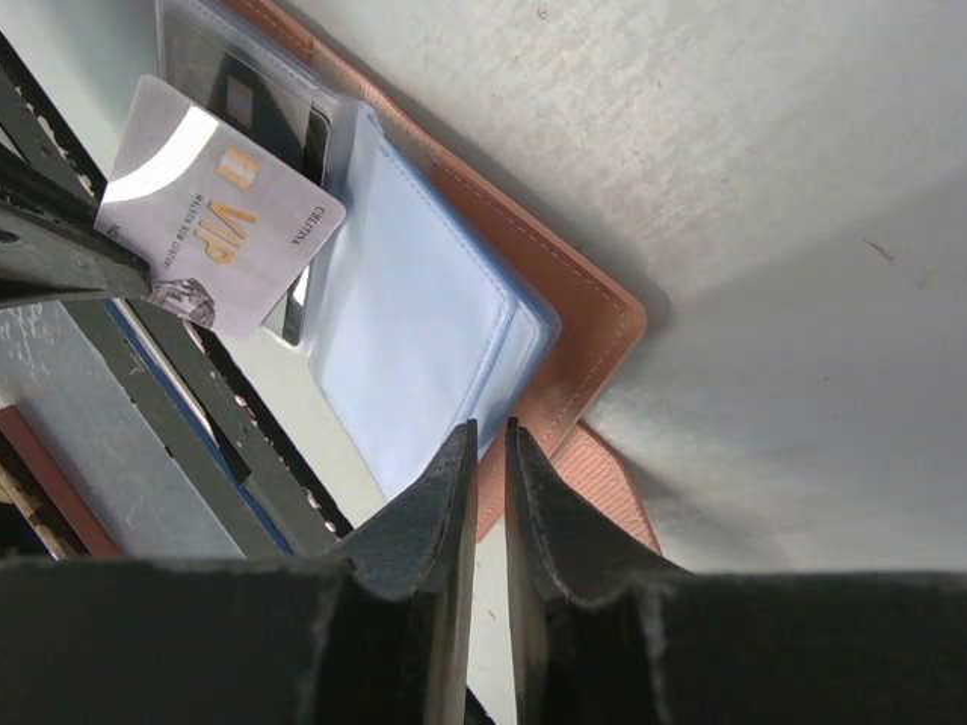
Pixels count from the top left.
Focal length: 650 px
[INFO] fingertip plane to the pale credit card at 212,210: 2 inches
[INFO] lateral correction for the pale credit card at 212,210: left
